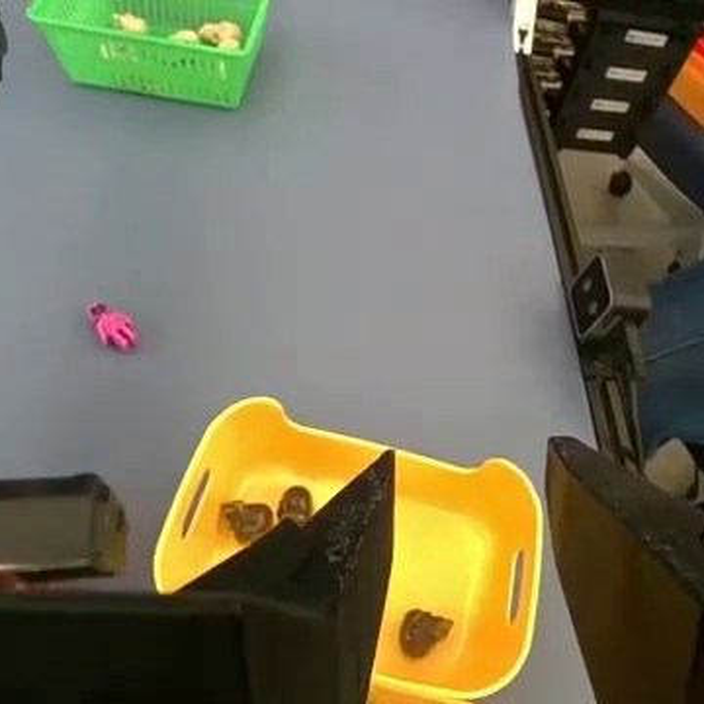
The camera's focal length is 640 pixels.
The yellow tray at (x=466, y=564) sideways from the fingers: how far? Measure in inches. 1.0 inches right
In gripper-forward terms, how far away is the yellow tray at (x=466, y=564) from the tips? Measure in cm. 16.8 centimeters
